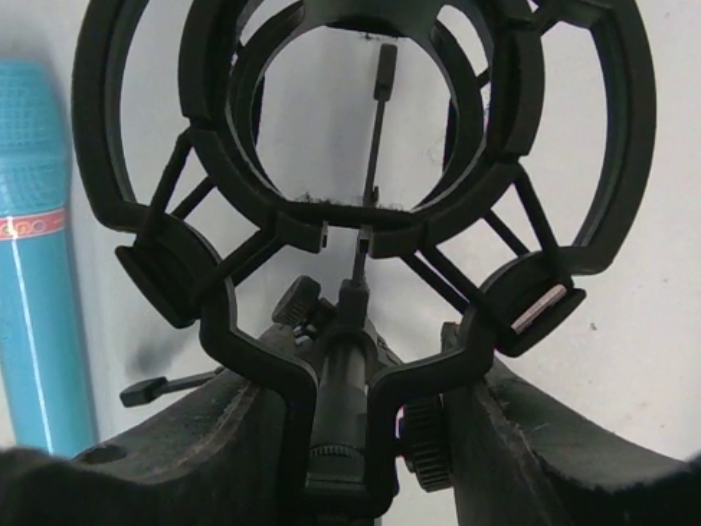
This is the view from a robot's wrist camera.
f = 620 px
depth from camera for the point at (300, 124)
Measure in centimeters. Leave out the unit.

27.7

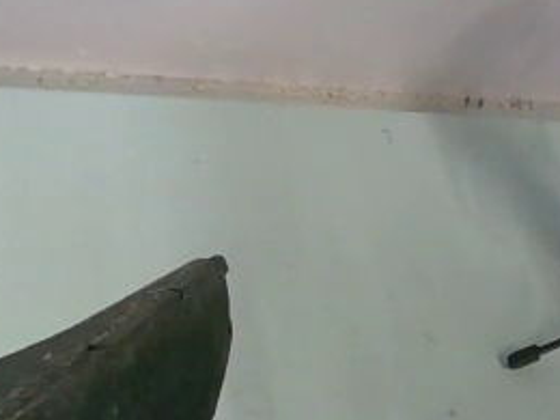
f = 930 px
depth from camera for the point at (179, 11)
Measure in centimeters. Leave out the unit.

64.6

